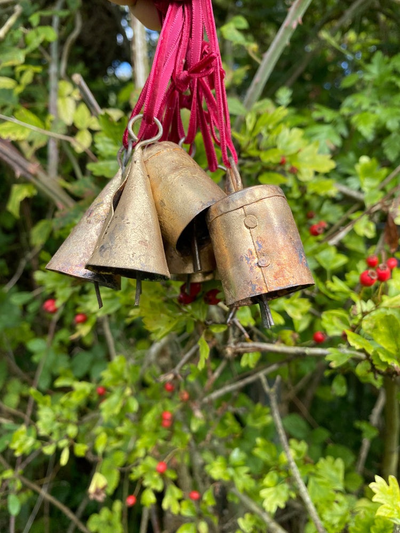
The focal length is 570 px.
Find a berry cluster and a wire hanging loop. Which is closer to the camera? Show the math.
Berry cluster: pixel (195, 293), depth ≈ 33.1 cm
Wire hanging loop: pixel (135, 139), depth ≈ 28.2 cm
Depths: 28.2 < 33.1
Closer to the camera: wire hanging loop
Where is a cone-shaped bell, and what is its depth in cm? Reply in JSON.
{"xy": [132, 231], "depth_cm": 25.7}
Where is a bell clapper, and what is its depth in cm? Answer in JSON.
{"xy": [196, 251], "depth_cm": 28.6}
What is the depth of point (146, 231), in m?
0.26
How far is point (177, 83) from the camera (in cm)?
29.3
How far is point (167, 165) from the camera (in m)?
0.28
